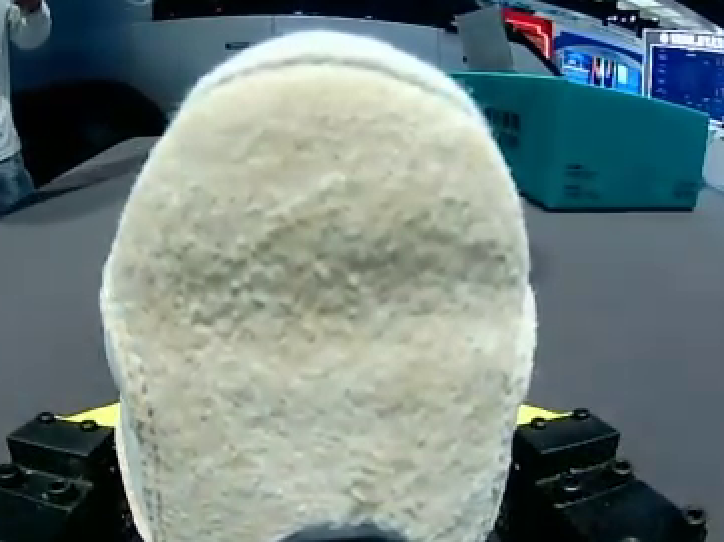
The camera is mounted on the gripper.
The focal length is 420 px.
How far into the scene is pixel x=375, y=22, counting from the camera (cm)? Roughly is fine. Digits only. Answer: 232
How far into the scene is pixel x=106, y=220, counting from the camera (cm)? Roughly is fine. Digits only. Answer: 34
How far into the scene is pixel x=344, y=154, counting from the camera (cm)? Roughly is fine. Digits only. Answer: 5
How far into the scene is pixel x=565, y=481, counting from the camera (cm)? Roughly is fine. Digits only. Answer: 7
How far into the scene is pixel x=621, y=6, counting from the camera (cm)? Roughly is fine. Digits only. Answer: 457
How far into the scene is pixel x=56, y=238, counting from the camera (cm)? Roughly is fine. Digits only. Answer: 30
